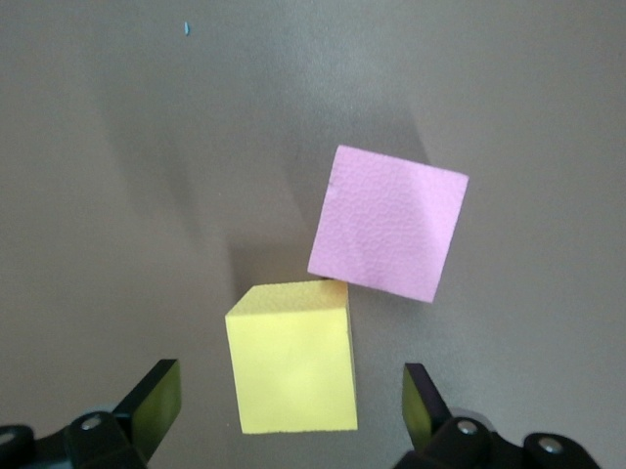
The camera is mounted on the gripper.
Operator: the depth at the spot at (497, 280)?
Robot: Close to 23.2 cm.
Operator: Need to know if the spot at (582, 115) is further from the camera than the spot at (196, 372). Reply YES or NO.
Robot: NO
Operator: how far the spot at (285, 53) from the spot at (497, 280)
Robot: Around 18.9 cm.
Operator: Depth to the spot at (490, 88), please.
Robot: Roughly 21.9 cm.
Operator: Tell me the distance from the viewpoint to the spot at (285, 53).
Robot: About 22.5 cm from the camera.
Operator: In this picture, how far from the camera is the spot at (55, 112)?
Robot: 24.1 cm, roughly.
